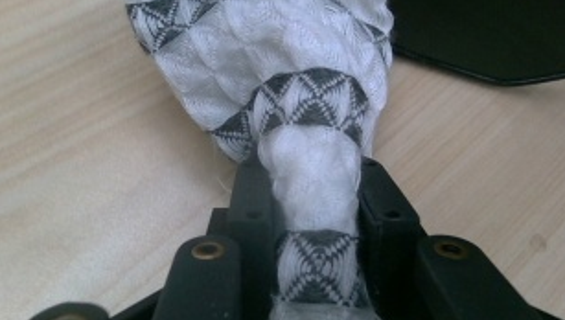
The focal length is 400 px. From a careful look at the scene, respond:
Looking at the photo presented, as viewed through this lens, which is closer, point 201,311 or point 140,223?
point 201,311

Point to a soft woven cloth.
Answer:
[284,80]

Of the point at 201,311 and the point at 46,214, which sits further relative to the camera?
the point at 46,214

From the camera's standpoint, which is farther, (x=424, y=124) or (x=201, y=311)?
(x=424, y=124)

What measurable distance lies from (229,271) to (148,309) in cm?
1.7

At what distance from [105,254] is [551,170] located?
15.7 centimetres

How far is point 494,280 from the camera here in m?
0.062

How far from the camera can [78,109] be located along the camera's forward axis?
0.398 ft

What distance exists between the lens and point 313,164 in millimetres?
73

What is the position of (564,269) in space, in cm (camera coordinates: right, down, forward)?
(9.5, 3.7, 13.7)

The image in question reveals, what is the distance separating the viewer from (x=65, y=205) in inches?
4.37

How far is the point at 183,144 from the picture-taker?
0.409ft

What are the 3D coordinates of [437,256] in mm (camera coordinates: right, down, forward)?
(26, 16, 68)

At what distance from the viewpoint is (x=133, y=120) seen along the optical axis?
0.124 metres

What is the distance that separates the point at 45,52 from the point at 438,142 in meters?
0.137

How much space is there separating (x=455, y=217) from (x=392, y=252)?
0.073 meters

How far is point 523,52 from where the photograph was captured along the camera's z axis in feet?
0.480

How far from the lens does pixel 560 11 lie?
5.35 inches
